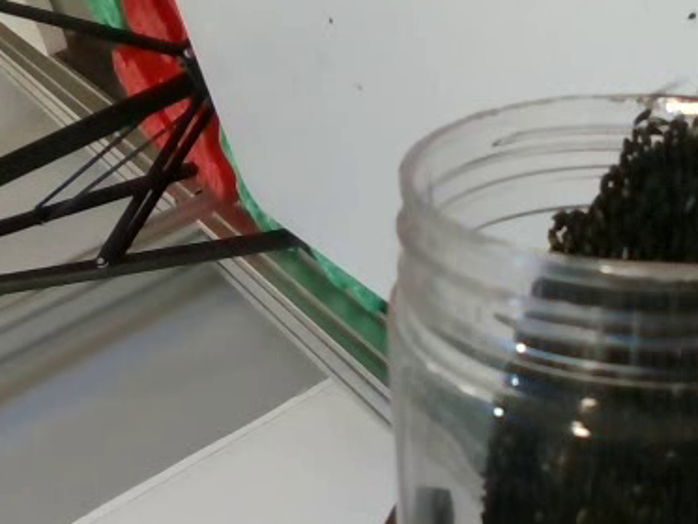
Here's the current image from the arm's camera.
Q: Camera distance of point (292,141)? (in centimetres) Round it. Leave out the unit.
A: 73
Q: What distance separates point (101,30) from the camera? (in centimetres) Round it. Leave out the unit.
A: 96
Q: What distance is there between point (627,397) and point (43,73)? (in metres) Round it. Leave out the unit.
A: 1.68
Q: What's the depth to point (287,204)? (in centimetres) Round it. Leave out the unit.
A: 81
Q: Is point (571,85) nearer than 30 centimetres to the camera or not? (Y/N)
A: N
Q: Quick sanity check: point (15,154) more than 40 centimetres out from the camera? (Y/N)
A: Y
